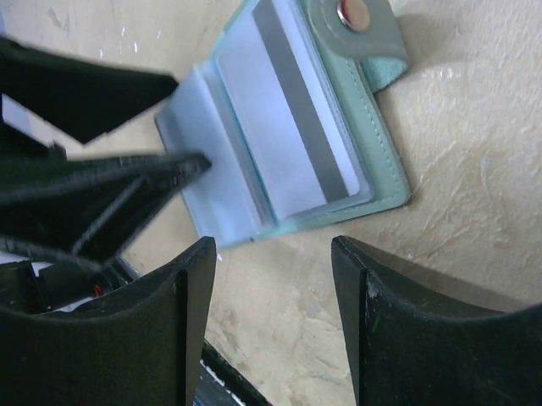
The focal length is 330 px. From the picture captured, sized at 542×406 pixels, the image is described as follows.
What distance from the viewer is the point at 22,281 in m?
0.41

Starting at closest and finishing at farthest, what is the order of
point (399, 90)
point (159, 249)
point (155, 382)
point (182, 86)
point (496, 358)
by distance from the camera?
point (496, 358)
point (155, 382)
point (399, 90)
point (182, 86)
point (159, 249)

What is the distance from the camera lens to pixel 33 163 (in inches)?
5.21

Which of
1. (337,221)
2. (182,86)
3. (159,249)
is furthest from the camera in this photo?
(159,249)

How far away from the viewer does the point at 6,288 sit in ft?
1.31

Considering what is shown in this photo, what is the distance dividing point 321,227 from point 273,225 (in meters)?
0.03

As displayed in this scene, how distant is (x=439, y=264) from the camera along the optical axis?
120 mm

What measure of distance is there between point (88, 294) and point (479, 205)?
517 mm

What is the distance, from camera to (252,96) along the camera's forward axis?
15.2 centimetres

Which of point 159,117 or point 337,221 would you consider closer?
point 337,221

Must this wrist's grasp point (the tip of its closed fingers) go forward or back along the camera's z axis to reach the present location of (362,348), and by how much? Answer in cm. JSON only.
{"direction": "back", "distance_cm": 4.7}

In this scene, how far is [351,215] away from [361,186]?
0.053 feet

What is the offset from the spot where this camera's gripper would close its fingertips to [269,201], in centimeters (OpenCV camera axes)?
(-0.2, -1.9, 1.7)

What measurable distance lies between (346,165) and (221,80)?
8.4 cm

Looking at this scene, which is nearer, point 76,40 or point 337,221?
point 337,221

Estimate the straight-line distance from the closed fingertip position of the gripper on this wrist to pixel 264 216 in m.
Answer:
0.02

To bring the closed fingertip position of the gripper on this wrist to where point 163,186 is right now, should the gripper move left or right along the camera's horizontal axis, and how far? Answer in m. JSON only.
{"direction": "left", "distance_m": 0.057}

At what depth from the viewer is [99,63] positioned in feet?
0.60

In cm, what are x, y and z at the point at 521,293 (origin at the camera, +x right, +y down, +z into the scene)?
(7.7, 2.7, 10.4)

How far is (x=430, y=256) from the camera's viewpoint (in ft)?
0.40

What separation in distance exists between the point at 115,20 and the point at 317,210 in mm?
231

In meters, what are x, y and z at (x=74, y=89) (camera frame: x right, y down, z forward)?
(-0.113, -0.066, 0.183)

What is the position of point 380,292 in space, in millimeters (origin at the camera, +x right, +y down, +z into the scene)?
(27, 22, 85)

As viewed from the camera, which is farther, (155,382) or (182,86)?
(182,86)

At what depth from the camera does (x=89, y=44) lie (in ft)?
0.99

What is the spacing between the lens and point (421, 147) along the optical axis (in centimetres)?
11.4
